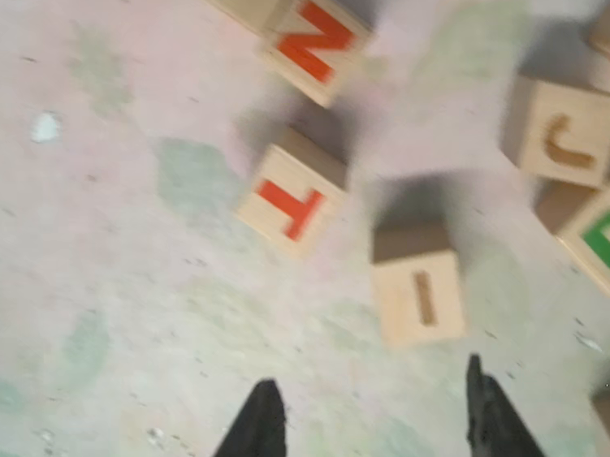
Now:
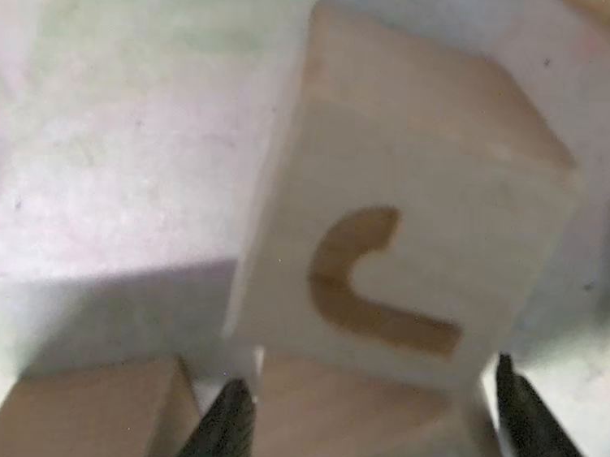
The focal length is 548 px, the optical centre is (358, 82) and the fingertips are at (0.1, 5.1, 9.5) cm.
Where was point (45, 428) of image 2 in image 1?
[398, 240]
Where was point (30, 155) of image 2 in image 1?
[399, 120]
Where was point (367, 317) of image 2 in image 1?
[563, 156]
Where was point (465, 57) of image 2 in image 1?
[574, 79]
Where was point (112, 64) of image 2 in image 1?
[437, 83]
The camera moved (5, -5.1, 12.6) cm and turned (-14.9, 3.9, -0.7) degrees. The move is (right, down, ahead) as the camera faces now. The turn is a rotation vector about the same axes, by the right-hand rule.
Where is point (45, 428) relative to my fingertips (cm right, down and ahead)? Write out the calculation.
Same point in image 1: (398, 240)
Lens distortion: small
Corrected for the turn = (398, 240) rotated by (14.9, -3.9, 0.7) degrees = (359, 93)
Parallax in y = 93 − 428 = -335 px
Pixels from centre = 93 − 82 = 11 px
Depth = (focal length × move down − pixels from centre × move ahead) ÷ parallax = (548 × (-5.1) − 11 × 12.6) ÷ (-335) = (-2794.8 − 138.6) ÷ (-335) = -2933.4 ÷ (-335) = 8.8 cm
Right of the camera ≈ -5.0 cm
Down from the camera ≈ 5.2 cm
From the fingertips = (right, down, depth) − fingertips = (-5.0, 5.2, 8.8) − (0.1, 5.1, 9.5) = (-5.1, 0.1, -0.7) cm
Between the fingers? no
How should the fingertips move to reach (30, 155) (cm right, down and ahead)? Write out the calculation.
Same point in image 1: (399, 120)
Lens distortion: small
Corrected for the turn = (399, 120) rotated by (14.9, -3.9, 0.7) degrees = (362, -24)
Parallax in x = 362 − 30 = 332 px
Pixels from centre = 362 − 358 = 4 px
Depth = (focal length × move right − pixels from centre × move ahead) ÷ parallax = (548 × 5 − 4 × 12.6) ÷ 332 = (2740 − 50.4) ÷ 332 = 2689.6 ÷ 332 = 8.1 cm
Right of the camera = (x − centre x) × depth ÷ focal length = (30 − 358) × 8.1 ÷ 548 = -4.8 cm
Down from the camera = (y − centre y) × depth ÷ focal length = (155 − 82) × 8.1 ÷ 548 = 1.1 cm
From the fingertips = (right, down, depth) − fingertips = (-4.8, 1.1, 8.1) − (0.1, 5.1, 9.5) = (-4.9, -4.0, -1.4) cm
Between the fingers? no
